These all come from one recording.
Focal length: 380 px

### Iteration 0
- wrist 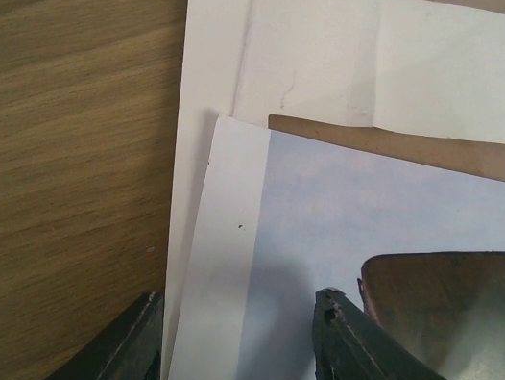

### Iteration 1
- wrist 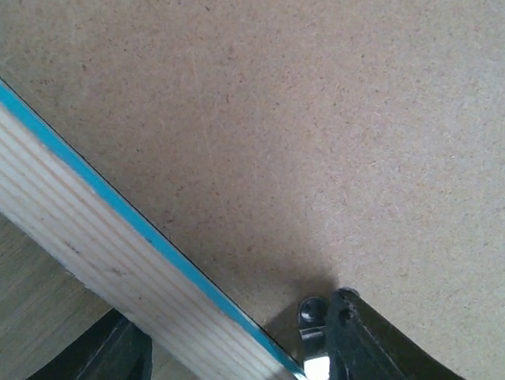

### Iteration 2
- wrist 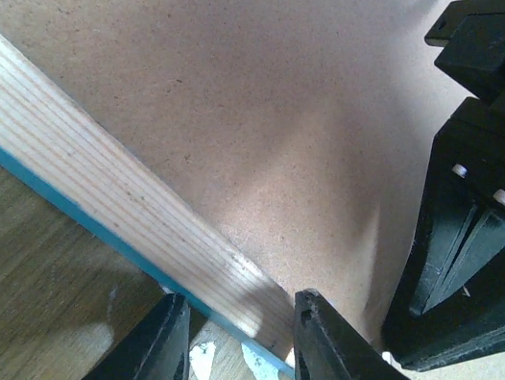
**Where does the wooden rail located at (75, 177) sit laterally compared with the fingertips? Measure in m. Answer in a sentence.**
I need to move sideways to line up with the wooden rail located at (75, 177), and the move is 0.033m left.

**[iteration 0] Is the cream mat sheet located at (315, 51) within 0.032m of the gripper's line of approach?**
No.

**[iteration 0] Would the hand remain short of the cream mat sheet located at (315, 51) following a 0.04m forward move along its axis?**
Yes.

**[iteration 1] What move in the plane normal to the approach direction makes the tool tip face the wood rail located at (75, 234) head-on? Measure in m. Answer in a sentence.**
The horizontal and vertical correction to target the wood rail located at (75, 234) is 0.034m left and 0.029m up.

